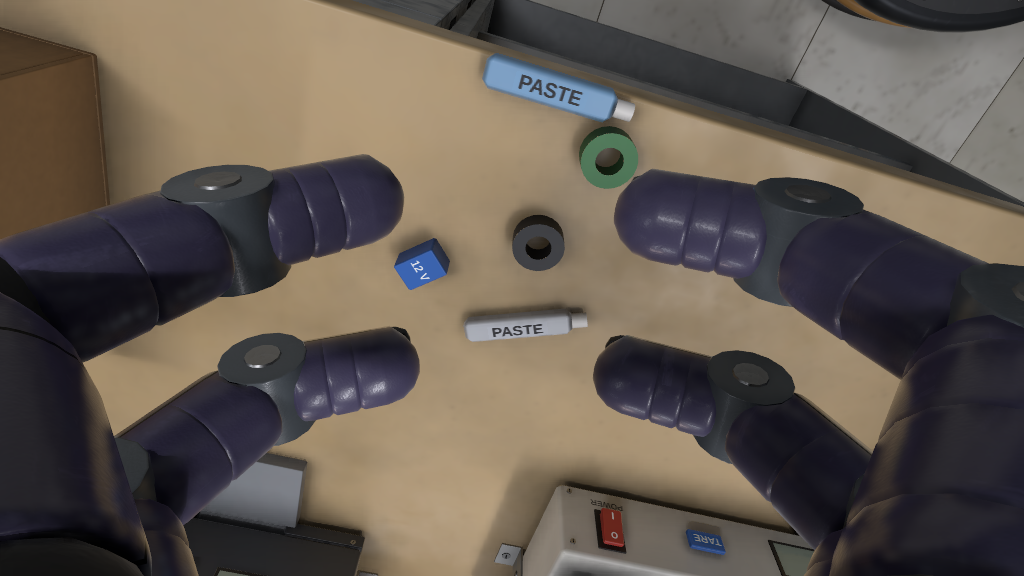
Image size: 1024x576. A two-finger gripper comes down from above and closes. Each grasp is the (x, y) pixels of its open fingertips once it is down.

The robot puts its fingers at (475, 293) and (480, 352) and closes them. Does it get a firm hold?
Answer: Yes

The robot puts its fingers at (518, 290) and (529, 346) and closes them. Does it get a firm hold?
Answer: Yes

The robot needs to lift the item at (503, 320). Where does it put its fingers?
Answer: [[521, 296], [527, 341]]

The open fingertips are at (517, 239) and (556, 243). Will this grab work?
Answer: No

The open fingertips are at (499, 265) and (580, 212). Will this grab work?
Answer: Yes

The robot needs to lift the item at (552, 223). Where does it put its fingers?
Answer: [[495, 241], [580, 238]]

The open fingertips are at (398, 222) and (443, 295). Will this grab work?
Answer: Yes

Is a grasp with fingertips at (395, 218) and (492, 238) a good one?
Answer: No

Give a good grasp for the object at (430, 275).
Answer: [[406, 231], [441, 285]]

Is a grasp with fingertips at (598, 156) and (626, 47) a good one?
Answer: No

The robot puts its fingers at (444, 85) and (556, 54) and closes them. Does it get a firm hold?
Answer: No

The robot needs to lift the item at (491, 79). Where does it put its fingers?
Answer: [[547, 125], [571, 50]]

